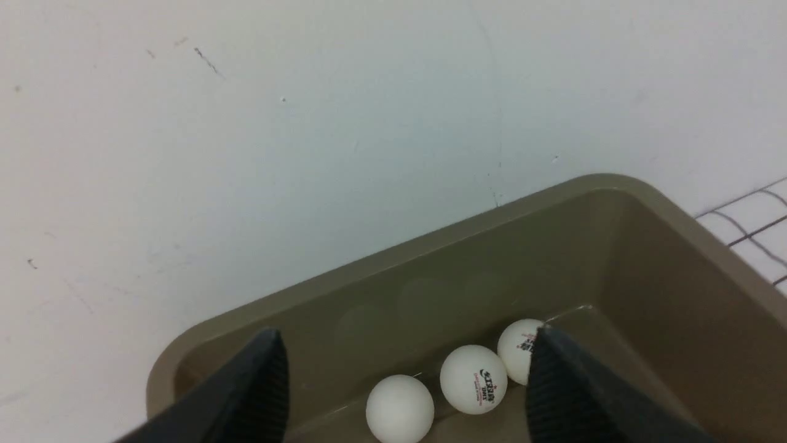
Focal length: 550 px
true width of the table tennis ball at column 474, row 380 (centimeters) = 4
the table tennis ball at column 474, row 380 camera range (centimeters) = 31
